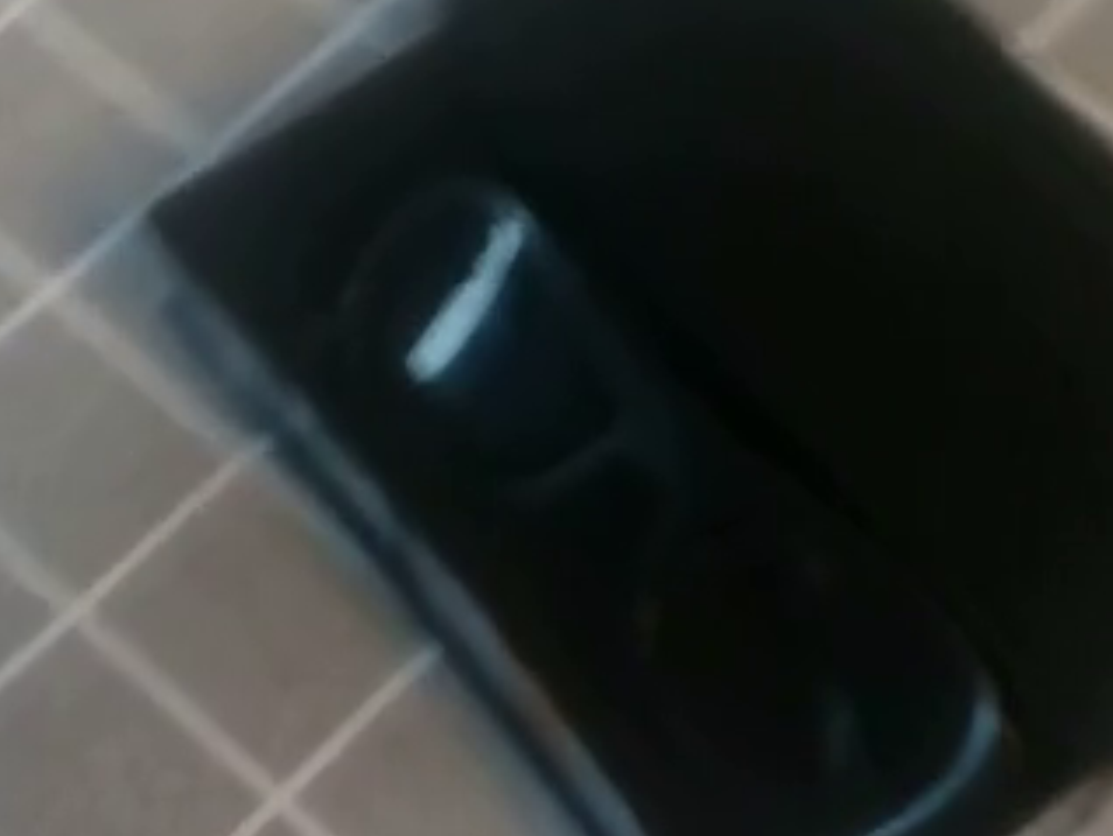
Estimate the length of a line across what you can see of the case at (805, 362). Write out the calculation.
Physical span ≈ 13.3 cm
Edge pixels: (446, 650), (1090, 134)
Span in the image = sqrt((1090 - 446)^2 + (650 - 134)^2) = 825 px
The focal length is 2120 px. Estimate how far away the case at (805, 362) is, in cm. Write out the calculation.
Depth = focal length * physical span / span in the image = 2120 * 13.3 / 825 = 34.2 cm
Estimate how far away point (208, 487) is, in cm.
36.1
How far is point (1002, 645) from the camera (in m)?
0.312
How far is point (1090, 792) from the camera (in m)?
0.313
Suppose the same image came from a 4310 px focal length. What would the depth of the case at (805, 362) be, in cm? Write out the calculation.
Depth = focal length * physical span / span in the image = 4310 * 13.3 / 825 = 69.5 cm
